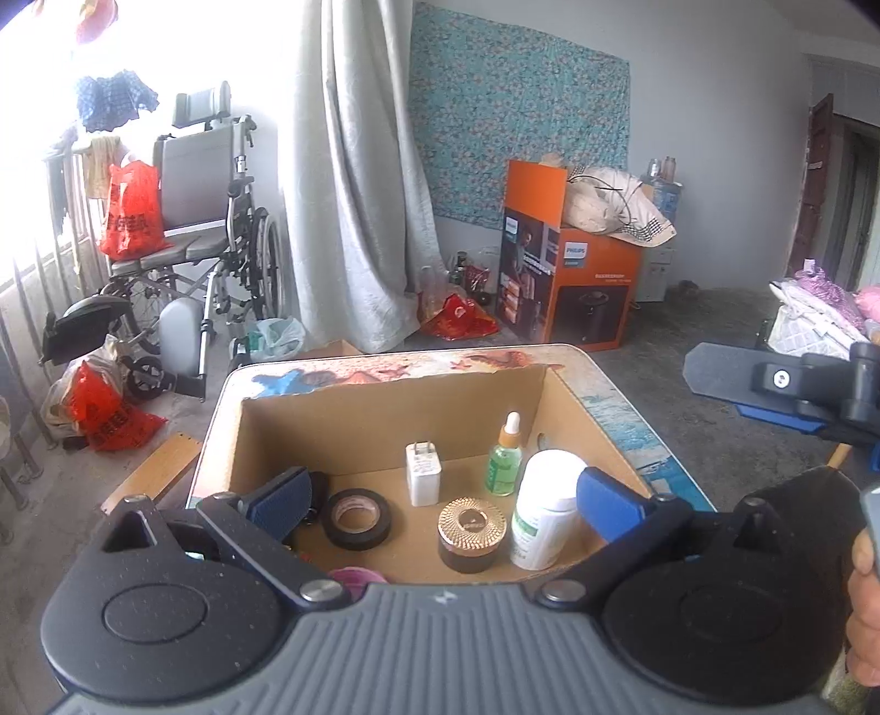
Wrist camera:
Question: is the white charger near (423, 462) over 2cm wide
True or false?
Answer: true

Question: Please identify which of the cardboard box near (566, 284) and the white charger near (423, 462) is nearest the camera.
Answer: Should be the white charger.

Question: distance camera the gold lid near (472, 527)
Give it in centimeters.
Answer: Around 32.8cm.

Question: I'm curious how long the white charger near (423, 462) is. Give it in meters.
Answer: around 0.064m

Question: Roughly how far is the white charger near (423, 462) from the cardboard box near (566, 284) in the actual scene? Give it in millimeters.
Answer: Around 1248mm.

